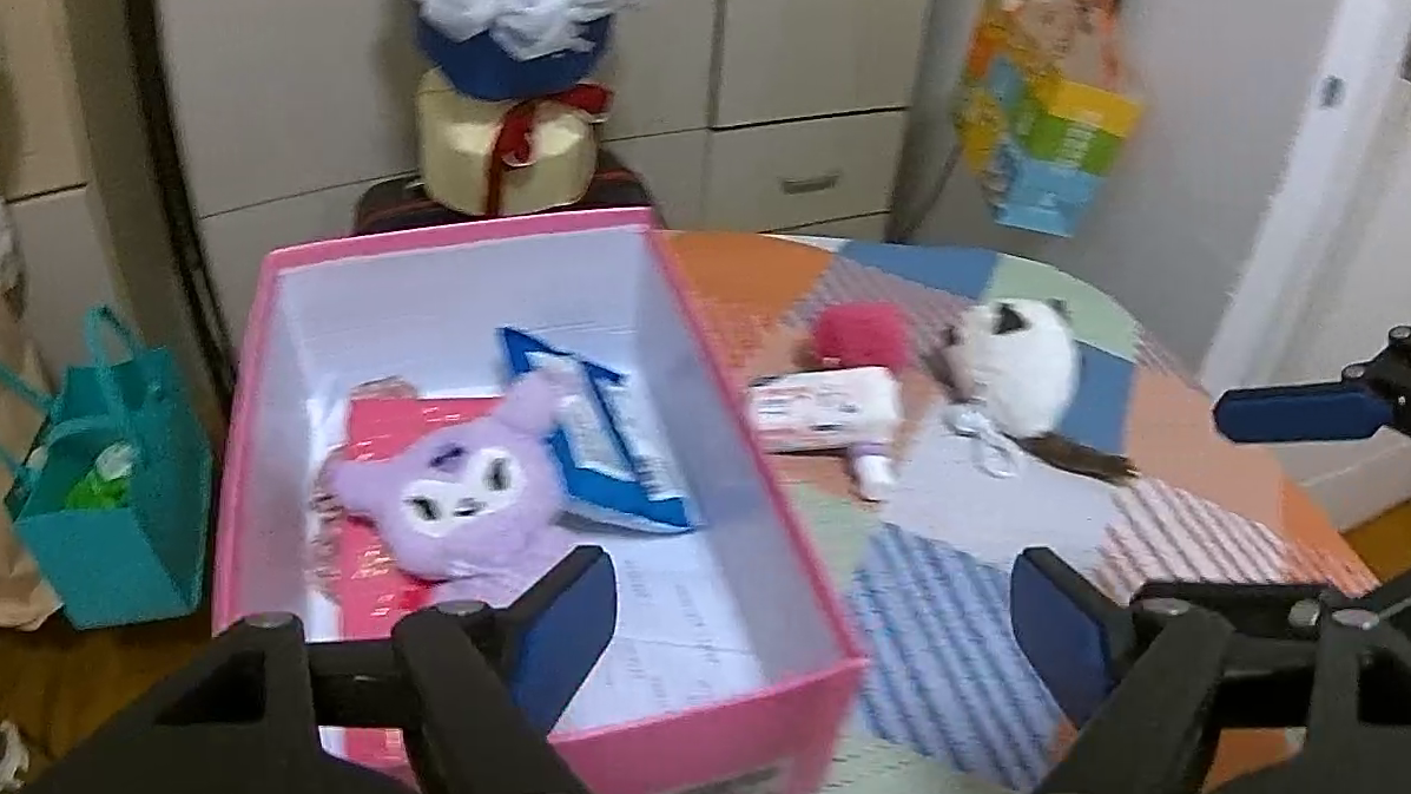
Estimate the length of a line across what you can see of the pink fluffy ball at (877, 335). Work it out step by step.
Actual size ≈ 6.4 cm
Opposite edges: (809, 330), (915, 339)
Size in pixels = sqrt((915 - 809)^2 + (339 - 330)^2) = 106 px
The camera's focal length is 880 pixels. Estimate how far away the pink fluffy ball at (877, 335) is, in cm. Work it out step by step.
Depth = focal length * actual size / size in pixels = 880 * 6.4 / 106 = 53.1 cm
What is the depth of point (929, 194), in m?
1.427
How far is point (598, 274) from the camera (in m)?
0.474
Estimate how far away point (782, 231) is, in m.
1.410
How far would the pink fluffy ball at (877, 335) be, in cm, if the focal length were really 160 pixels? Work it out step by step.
Depth = focal length * actual size / size in pixels = 160 * 6.4 / 106 = 9.7 cm
